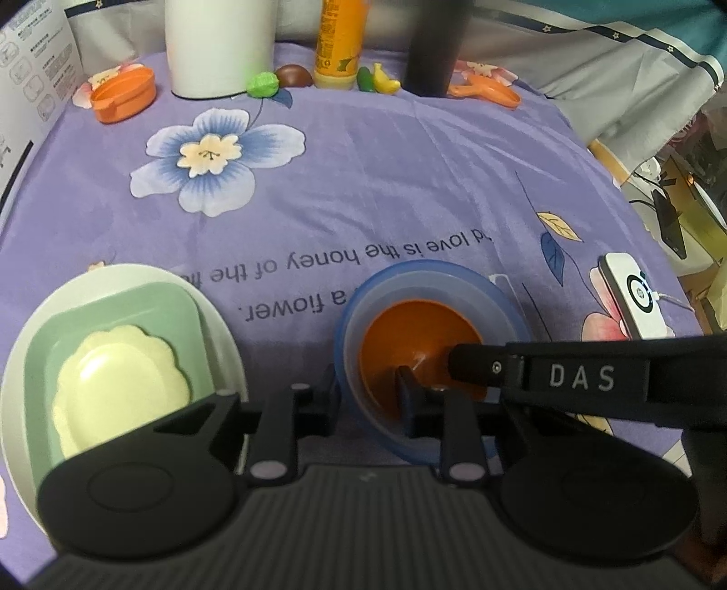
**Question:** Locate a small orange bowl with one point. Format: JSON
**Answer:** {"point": [409, 336]}

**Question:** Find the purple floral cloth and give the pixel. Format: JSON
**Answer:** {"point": [409, 150]}

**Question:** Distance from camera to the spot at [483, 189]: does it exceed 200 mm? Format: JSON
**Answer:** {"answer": true}

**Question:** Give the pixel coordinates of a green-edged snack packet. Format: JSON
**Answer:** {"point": null}

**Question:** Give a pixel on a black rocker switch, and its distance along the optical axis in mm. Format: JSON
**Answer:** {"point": null, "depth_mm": null}

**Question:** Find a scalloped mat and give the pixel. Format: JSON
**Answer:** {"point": null}

